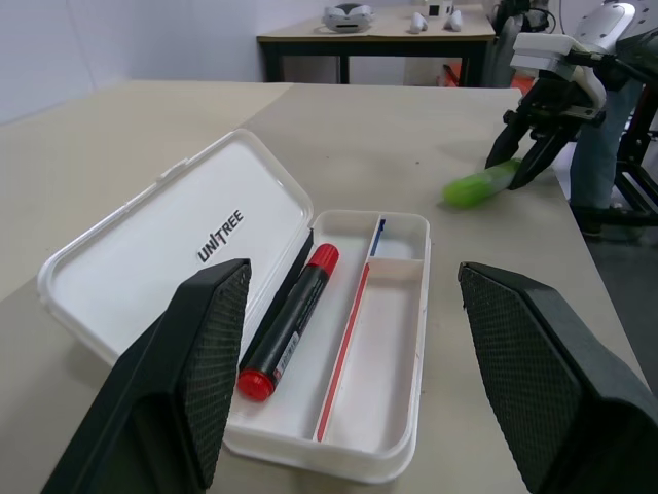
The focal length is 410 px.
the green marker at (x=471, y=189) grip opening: 1 inch
